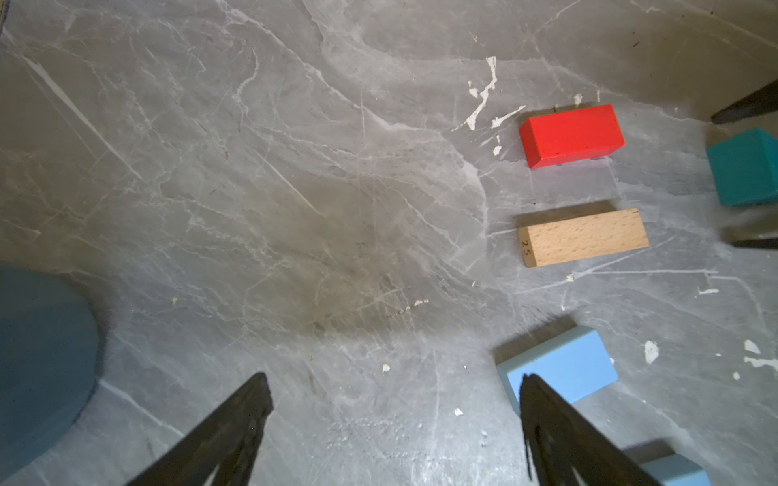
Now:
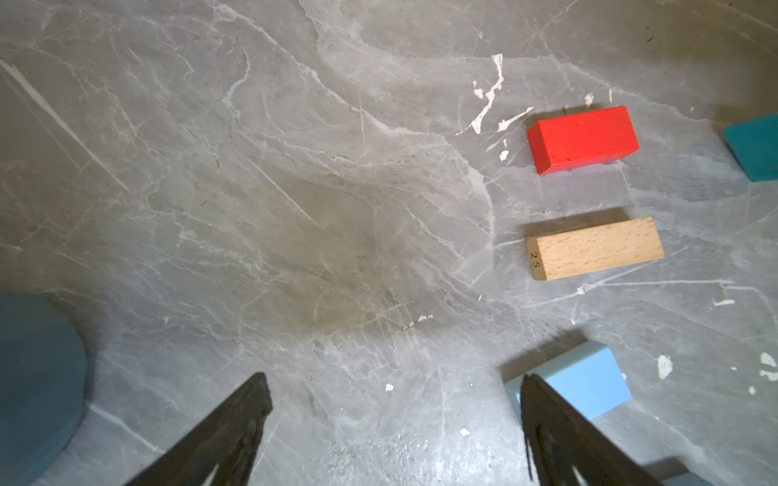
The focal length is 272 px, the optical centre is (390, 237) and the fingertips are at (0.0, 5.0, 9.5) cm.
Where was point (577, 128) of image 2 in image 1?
[565, 124]
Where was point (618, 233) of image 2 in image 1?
[604, 222]
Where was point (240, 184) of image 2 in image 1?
[247, 174]
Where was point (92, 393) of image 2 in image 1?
[102, 369]
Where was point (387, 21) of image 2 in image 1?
[388, 25]
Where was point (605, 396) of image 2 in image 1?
[591, 377]
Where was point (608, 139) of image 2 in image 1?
[595, 135]
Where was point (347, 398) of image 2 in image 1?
[345, 378]
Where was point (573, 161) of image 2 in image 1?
[562, 156]
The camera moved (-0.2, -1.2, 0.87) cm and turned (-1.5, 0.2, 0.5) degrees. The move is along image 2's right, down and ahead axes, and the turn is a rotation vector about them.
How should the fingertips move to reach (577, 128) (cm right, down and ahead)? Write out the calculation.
In image 1: (565, 124)
Lens distortion: small, but non-square pixels can throw off triangulation
Depth by eye ≈ 17.1 cm
Right of the camera ≈ 11.8 cm
Down from the camera ≈ -6.4 cm
Offset = (right, down, depth) - fingertips = (11.8, -6.4, 17.1) - (0.0, 5.0, 9.5) = (11.8, -11.4, 7.6) cm
Would the fingertips close on that exact spot? no
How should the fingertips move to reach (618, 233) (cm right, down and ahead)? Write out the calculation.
In image 1: (604, 222)
Lens distortion: small
Without the rotation = (604, 222) rotated by (1.5, -0.2, -0.5) degrees = (603, 213)
Parallax in y = 213 - 233 = -20 px
Pixels from centre = 213 - 237 = -24 px
Depth = (focal length · move down - pixels from centre · move ahead) / parallax = (272 · (-1.2) - (-24) · 0.87) / (-20) = (-326.4 - (-20.88)) / (-20) = -305.52 / (-20) = 15.3 cm
Right of the camera = (x - centre x) · depth / focal length = (618 - 390) · 15.3 / 272 = 12.8 cm
Down from the camera = (y - centre y) · depth / focal length = (233 - 237) · 15.3 / 272 = -0.2 cm
Offset = (right, down, depth) - fingertips = (12.8, -0.2, 15.3) - (0.0, 5.0, 9.5) = (12.8, -5.2, 5.8) cm
Would the fingertips close on that exact spot? no
